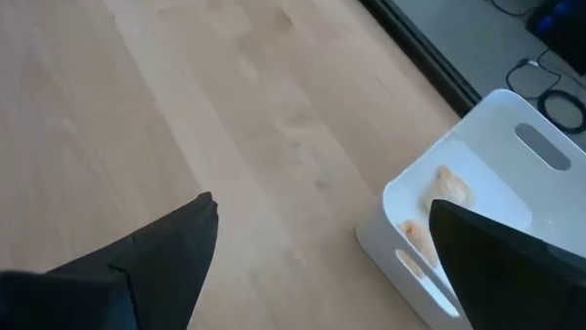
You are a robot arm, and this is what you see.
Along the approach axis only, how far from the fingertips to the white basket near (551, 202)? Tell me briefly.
Close to 18.0 cm.

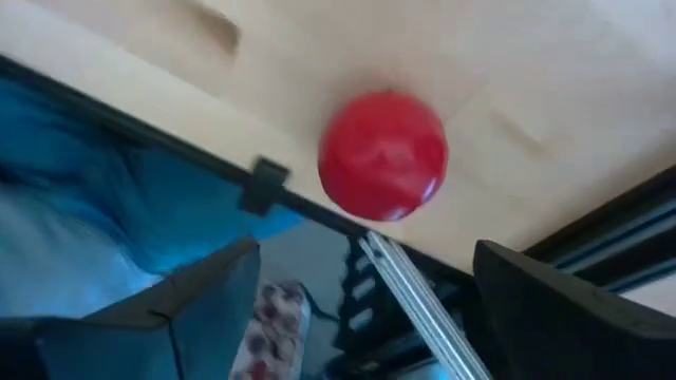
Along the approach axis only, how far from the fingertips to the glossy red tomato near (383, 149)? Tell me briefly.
Close to 5.9 cm.

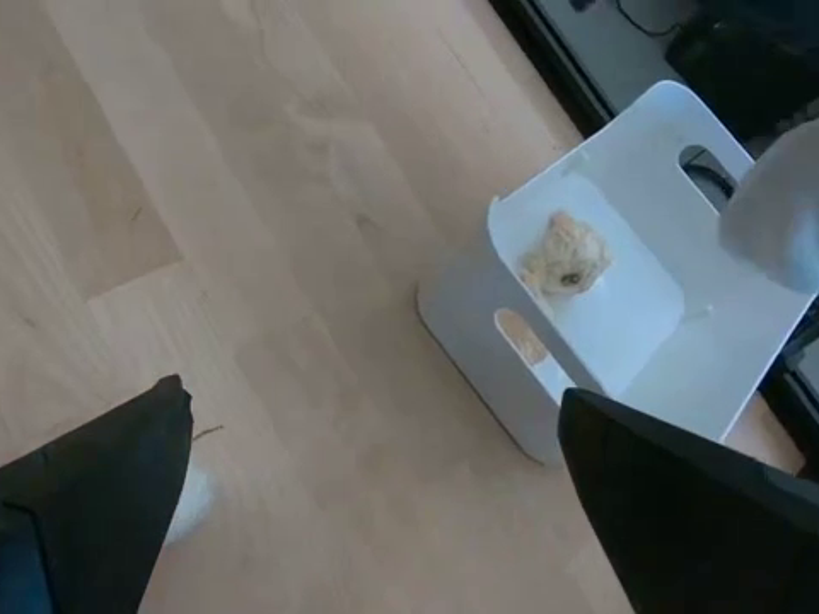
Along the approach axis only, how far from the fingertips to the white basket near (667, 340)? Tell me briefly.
Close to 22.0 cm.

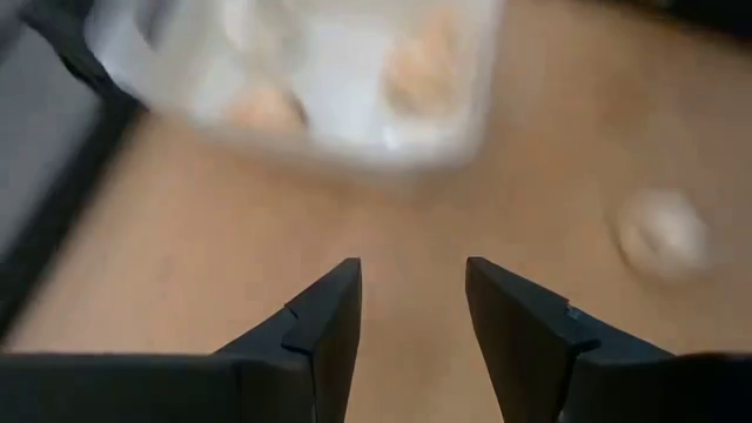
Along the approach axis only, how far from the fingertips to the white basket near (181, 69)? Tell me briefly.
Close to 15.7 cm.

